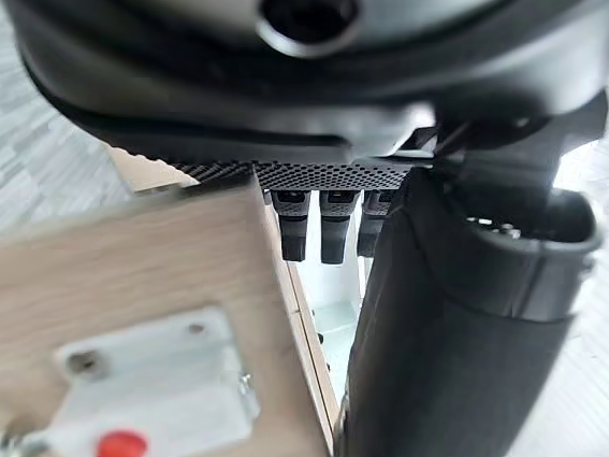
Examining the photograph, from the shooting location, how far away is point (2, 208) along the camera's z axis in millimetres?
974

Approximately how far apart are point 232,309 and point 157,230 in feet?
0.101

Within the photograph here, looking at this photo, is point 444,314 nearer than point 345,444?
Yes

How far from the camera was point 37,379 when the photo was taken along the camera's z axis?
0.097 m

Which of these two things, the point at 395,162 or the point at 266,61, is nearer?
the point at 266,61

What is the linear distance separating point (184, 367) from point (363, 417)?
54mm

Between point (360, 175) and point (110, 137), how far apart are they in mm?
59

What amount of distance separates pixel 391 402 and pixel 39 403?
106 millimetres

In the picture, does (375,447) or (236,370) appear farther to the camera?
(236,370)

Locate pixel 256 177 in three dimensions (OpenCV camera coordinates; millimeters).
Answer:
(-13, -14, 90)

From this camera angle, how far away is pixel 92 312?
92 millimetres

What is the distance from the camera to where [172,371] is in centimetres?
9.4

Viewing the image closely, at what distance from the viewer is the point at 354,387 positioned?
0.075 metres

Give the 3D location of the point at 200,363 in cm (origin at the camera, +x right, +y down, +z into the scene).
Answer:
(-3.0, 3.9, 9.5)

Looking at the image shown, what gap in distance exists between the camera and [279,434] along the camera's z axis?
0.388 ft

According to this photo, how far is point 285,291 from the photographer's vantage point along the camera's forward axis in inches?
4.01

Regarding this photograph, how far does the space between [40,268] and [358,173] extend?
0.087 metres

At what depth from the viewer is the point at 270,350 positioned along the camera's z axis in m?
0.105

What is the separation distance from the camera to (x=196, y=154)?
69mm

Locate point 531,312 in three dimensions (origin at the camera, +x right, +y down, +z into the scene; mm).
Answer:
(37, 14, 51)

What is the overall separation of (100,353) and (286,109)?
0.288 ft
